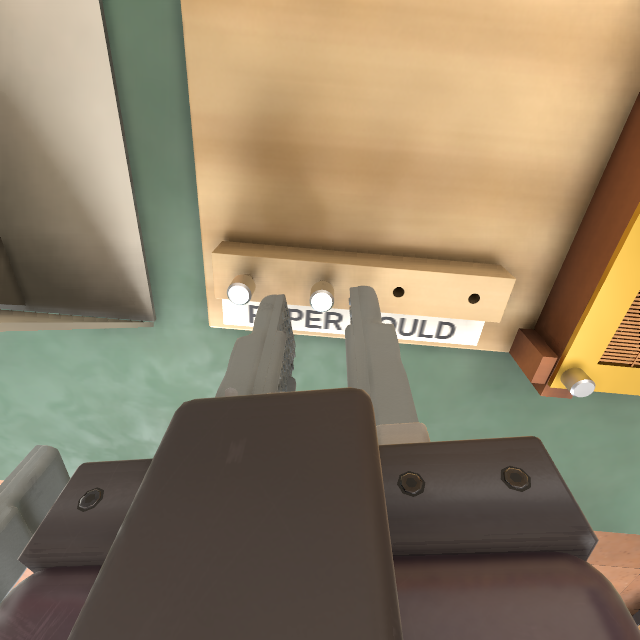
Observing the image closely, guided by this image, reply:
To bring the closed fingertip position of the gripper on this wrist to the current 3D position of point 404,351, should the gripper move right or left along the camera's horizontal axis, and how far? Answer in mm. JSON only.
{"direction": "right", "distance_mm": 56}

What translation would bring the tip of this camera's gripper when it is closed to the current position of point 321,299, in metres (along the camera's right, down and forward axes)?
(0.000, -0.009, 0.015)

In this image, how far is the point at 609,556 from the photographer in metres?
1.772

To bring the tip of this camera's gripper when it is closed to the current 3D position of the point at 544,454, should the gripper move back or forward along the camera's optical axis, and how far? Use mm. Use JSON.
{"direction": "back", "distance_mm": 93}

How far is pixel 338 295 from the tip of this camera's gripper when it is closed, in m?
0.038

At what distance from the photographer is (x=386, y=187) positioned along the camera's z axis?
184 millimetres

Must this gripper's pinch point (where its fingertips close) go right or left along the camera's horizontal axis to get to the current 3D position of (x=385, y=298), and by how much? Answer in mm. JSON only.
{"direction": "right", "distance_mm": 34}

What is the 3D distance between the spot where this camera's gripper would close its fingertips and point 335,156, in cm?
8.2

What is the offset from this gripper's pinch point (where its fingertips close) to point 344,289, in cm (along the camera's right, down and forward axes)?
(1.2, -1.5, 3.3)

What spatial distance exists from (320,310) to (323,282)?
0.014m

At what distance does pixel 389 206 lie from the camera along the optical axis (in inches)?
7.43

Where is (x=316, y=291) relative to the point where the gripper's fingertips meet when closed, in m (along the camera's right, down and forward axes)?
(-0.002, -0.013, 0.014)

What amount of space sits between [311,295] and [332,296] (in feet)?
0.033

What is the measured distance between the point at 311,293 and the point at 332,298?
10mm

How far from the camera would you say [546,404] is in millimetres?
262

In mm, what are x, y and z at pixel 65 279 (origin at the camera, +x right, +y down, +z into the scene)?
(-157, -25, 223)

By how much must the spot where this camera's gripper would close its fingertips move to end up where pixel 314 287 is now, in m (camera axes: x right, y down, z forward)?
(-0.003, -0.015, 0.019)

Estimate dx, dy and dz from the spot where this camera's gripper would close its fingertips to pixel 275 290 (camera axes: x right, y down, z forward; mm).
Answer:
(-24, -15, 35)

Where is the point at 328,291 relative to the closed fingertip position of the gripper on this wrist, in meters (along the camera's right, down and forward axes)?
(0.004, -0.013, 0.014)

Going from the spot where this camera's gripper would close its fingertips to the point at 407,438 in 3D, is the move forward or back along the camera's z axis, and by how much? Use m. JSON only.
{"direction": "back", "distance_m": 0.076}
